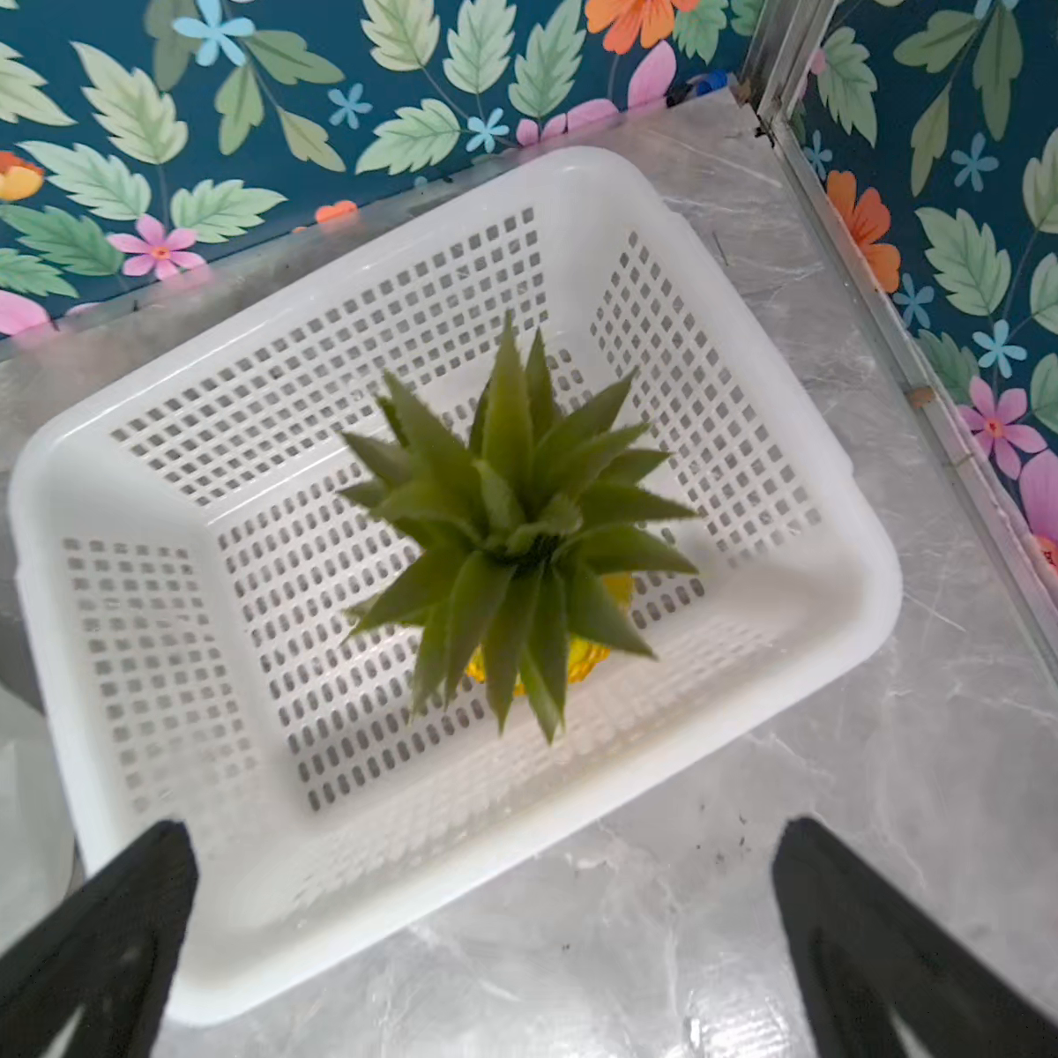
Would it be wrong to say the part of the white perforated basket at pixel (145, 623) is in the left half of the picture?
no
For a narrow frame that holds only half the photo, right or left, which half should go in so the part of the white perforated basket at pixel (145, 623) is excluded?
right
